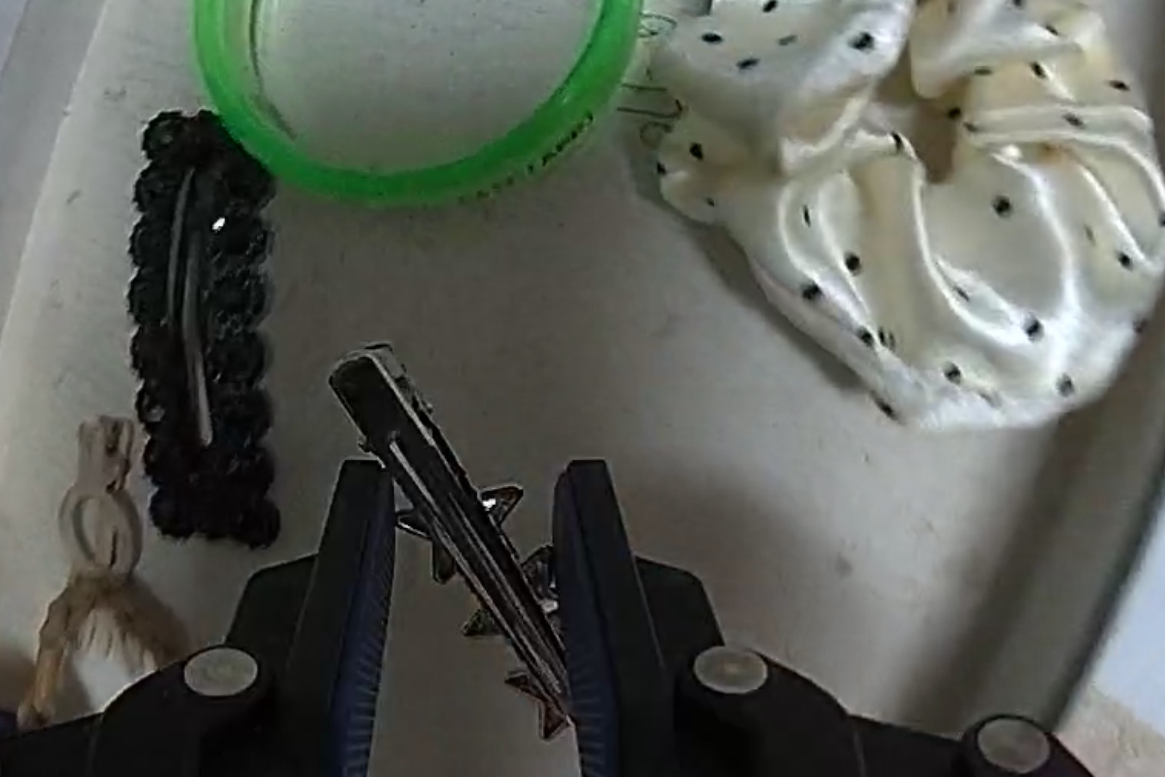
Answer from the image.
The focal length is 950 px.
### Does hugging the right side of the frame give more or less clearance from the cream scrunchie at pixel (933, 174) than hugging the left side?
A: more B: less
B

### Rotate the picture so its left edge becomes the top. Is the cream scrunchie now above or below the black beaded clip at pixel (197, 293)?
A: above B: below
B

### Suppose a robot must pull the black beaded clip, not push it, so it lines up with the image centre. Which side of the black beaded clip should the gripper hold, right or left?
A: left B: right
B

### If the image were displayed upside down on a monitor, which of the black beaded clip or the cream scrunchie would a viewer see further down the screen?
A: the black beaded clip B: the cream scrunchie
B

